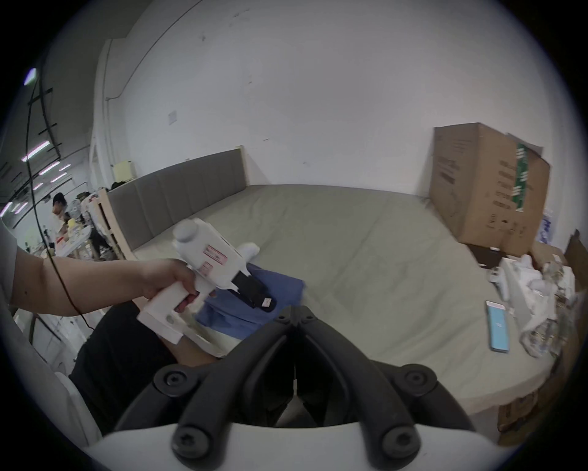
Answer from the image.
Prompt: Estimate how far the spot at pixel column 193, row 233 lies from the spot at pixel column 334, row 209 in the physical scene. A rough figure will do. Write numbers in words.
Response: twenty-nine inches

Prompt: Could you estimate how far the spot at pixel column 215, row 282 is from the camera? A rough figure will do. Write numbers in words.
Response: ten inches

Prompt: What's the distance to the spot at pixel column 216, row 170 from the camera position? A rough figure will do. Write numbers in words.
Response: forty-seven inches

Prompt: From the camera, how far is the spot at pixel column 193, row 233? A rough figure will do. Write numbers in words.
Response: nine inches

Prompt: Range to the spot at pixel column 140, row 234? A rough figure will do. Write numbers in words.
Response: twenty-nine inches

